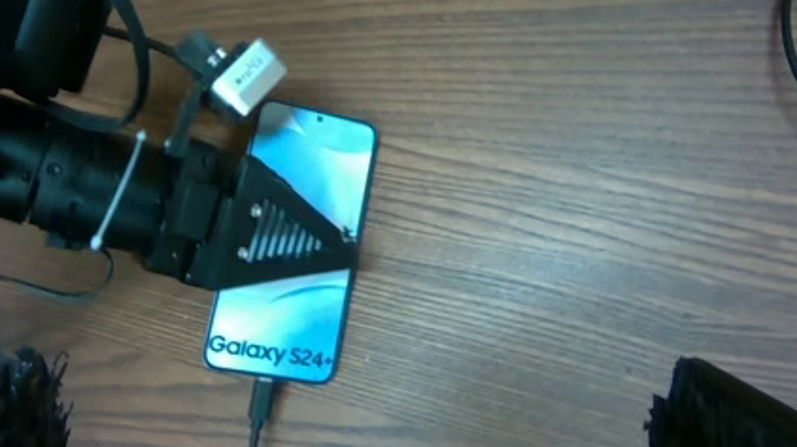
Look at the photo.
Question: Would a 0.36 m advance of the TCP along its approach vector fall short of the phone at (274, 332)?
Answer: no

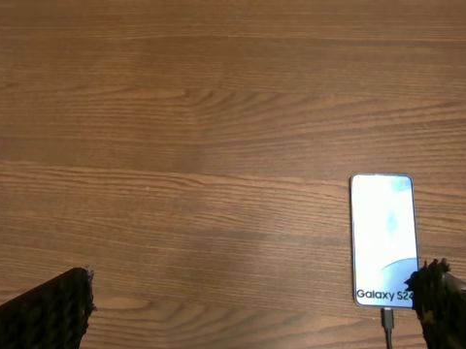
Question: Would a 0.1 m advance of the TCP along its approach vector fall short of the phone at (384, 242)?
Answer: yes

